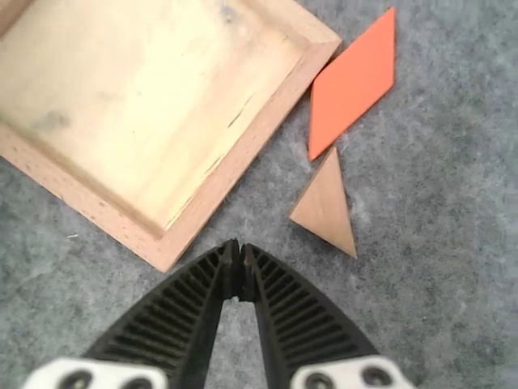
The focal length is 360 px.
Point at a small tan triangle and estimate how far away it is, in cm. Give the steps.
Position in the image: (320, 211)
Edges: (291, 212), (346, 201)
Apparent size = √((346 − 291)² + (212 − 201)²) = 56 px
Real size ≈ 2.3 cm
Depth = focal length × real size ÷ apparent size = 360 × 2.3 ÷ 56 = 14.8 cm
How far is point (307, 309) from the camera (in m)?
0.095
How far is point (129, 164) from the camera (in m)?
0.150
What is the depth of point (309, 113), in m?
0.159
